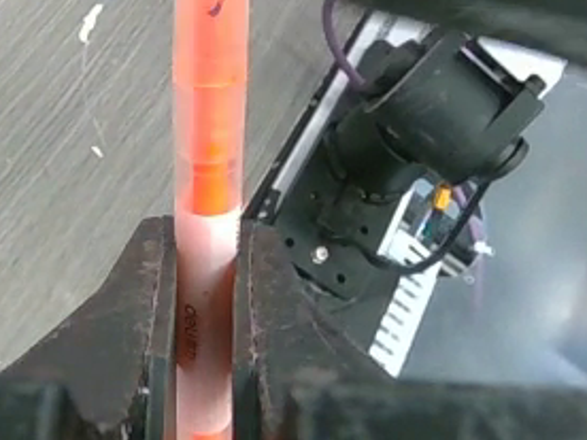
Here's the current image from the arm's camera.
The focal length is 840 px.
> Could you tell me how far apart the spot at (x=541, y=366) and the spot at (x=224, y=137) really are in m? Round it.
about 0.52 m
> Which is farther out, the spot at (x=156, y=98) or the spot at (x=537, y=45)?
the spot at (x=156, y=98)
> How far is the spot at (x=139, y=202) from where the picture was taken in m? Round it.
about 0.50 m
